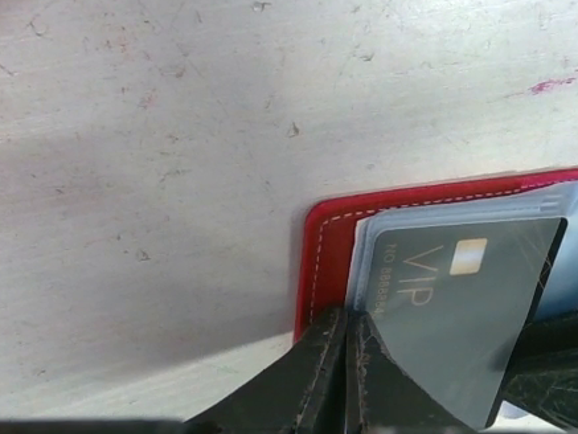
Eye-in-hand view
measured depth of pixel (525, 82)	12.8 cm
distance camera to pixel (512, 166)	14.2 cm
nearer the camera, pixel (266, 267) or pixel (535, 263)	Pixel (266, 267)
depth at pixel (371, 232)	13.5 cm
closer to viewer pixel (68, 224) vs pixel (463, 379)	Pixel (68, 224)
